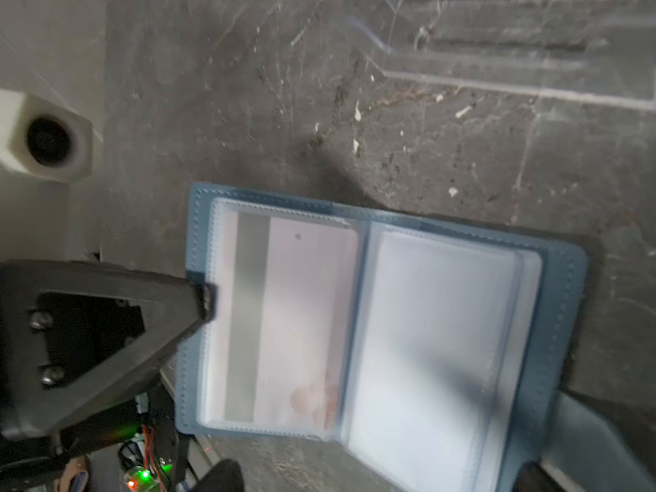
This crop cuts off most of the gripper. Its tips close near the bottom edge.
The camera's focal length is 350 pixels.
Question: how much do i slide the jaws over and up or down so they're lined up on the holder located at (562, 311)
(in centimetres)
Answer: right by 5.5, up by 3.4

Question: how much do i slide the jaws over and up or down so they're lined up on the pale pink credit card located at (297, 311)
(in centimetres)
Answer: left by 3.3, up by 1.1

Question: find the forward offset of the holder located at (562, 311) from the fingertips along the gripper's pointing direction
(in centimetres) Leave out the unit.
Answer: 2.4

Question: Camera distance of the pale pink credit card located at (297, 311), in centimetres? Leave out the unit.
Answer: 14.6

